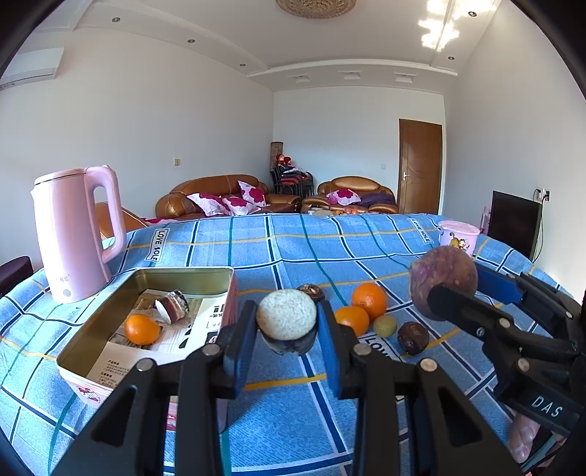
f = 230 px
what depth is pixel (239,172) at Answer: 3.596 m
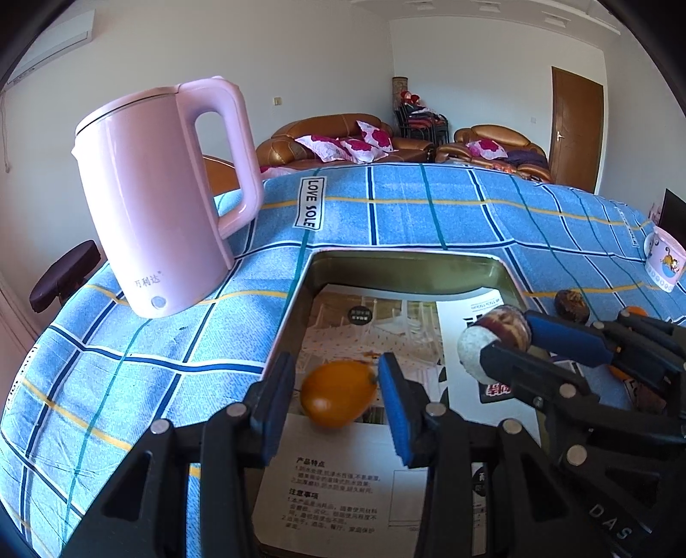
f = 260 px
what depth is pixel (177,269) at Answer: 0.215 m
